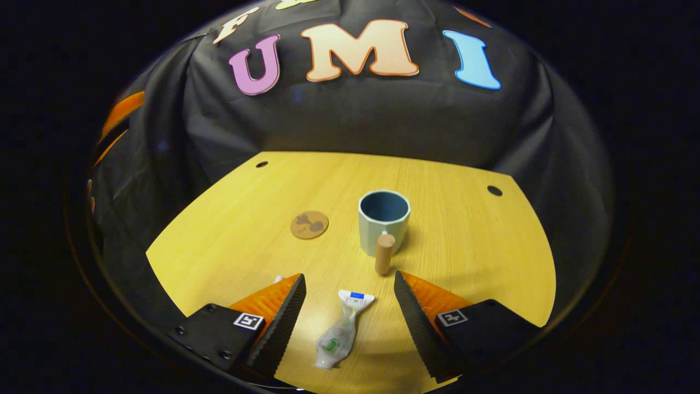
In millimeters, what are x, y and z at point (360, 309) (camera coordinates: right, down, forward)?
(13, 169, 201)

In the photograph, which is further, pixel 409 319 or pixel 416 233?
pixel 416 233

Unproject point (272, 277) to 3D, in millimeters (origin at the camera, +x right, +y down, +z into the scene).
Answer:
(-138, 151, 259)

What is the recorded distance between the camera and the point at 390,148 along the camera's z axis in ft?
2.038

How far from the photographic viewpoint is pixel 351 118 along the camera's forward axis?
1.862ft

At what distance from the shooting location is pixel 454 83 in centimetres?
37.1

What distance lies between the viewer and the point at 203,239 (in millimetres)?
324

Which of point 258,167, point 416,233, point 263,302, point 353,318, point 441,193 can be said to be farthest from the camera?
point 258,167

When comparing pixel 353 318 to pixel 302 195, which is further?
pixel 302 195

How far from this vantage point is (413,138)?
56.7 centimetres

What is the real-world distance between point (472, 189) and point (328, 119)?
0.571 meters

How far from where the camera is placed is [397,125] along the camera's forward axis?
0.548m

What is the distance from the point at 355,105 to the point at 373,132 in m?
0.129

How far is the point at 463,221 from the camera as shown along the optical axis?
34.0 cm

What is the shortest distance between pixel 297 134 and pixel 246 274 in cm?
62.3

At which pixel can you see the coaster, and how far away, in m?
[308,224], 0.360 m

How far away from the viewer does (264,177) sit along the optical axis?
1.842 feet

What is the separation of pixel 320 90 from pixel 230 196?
0.518 metres
